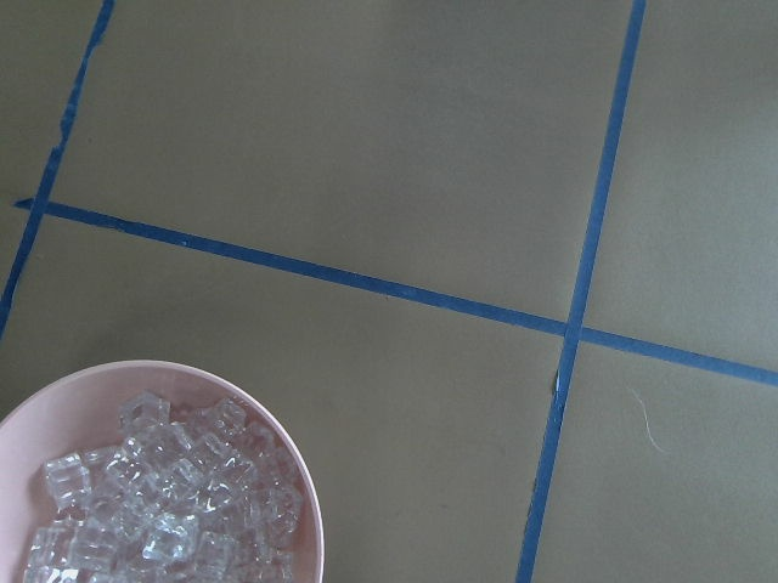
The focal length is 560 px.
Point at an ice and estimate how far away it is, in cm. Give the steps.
Pixel: (68, 486)
Endpoints: (62, 456), (73, 504)
Size in the image = √((73 - 62)² + (504 - 456)²) = 49 px
Actual size ≈ 3.0 cm
Depth = focal length × actual size / size in the image = 560 × 3.0 / 49 = 34.3 cm
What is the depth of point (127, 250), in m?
0.41
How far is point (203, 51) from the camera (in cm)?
43.1
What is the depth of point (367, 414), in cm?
39.5
